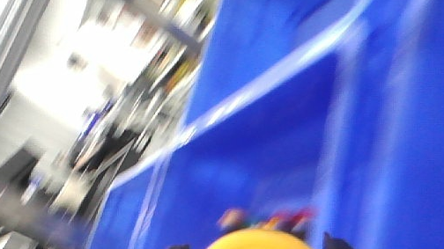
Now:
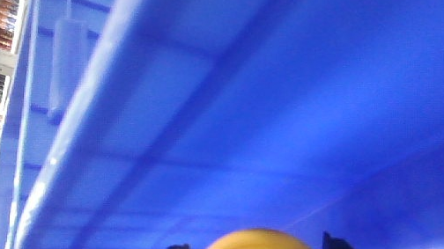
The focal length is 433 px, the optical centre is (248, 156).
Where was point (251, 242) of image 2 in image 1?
moved
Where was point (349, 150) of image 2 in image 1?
out of view
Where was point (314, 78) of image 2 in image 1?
out of view
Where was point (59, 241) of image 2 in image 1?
out of view
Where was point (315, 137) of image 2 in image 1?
out of view
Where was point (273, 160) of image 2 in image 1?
out of view
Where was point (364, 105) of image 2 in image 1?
out of view
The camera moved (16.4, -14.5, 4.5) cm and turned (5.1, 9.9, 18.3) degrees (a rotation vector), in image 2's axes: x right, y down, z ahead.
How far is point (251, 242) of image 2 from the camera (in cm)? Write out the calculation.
Match in image 1: it moved, so can't triangulate
Estimated depth ≈ 11.1 cm
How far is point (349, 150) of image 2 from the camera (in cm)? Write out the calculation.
Match in image 1: out of view, so can't triangulate
Estimated depth ≈ 20.8 cm
